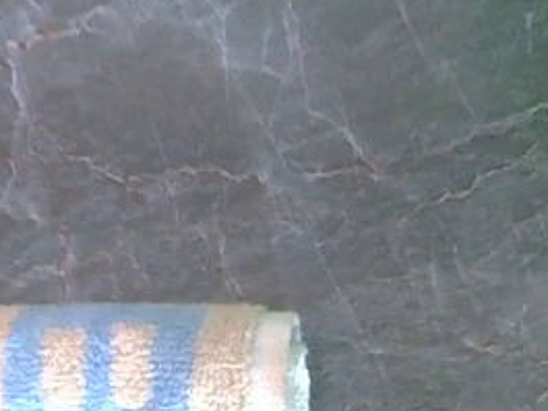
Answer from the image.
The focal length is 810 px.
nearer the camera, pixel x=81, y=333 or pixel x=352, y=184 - pixel x=81, y=333
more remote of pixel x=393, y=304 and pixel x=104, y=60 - pixel x=104, y=60
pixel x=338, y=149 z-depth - 7.3 inches
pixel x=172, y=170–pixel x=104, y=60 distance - 1.4 inches
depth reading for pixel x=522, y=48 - 7.3 inches
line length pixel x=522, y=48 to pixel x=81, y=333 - 4.3 inches
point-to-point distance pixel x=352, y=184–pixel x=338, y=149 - 0.3 inches
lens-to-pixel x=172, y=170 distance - 7.5 inches
